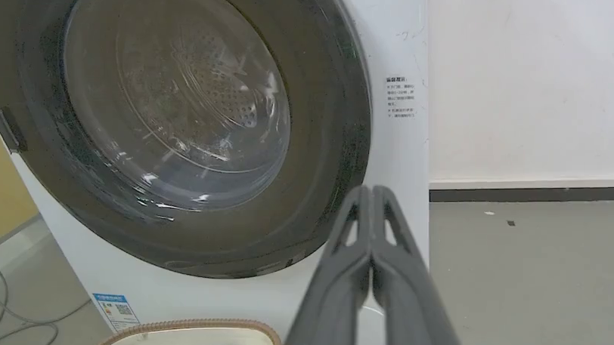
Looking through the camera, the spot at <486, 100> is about 834 millimetres away.
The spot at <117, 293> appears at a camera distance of 694 millimetres.
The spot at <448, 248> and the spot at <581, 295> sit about 288 millimetres from each other.
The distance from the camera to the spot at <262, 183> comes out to 514 millimetres.
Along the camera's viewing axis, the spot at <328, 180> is 426 millimetres out.
